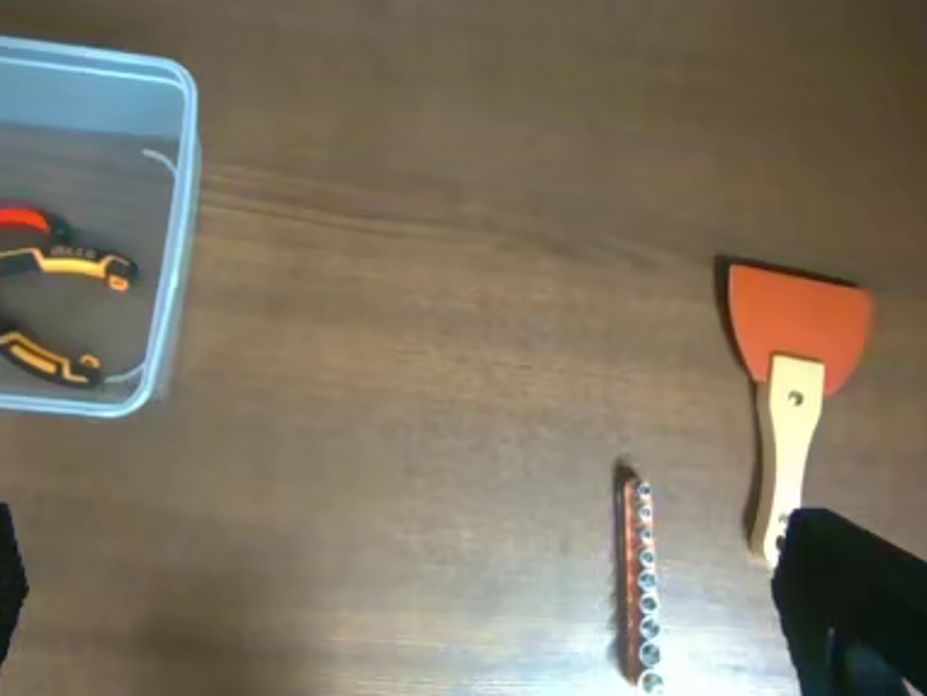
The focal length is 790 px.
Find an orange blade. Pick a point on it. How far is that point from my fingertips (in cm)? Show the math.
Where the fingertips would meet: at (387, 545), depth: about 9.5 cm
Orange blade: at (799, 317), depth: about 50.3 cm
Ahead = object depth - fingertip depth = 50.3 - 9.5 = 40.8 cm
Right of the fingertips: about 26.2 cm
Down from the fingertips: about 0.5 cm
Straight-line distance = sqrt(ahead^2 + right^2 + down^2) = sqrt(40.8^2 + 26.2^2 + 0.5^2) = 48.5 cm
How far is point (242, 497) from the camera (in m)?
0.466
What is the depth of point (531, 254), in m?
0.511
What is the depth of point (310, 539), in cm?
46.4
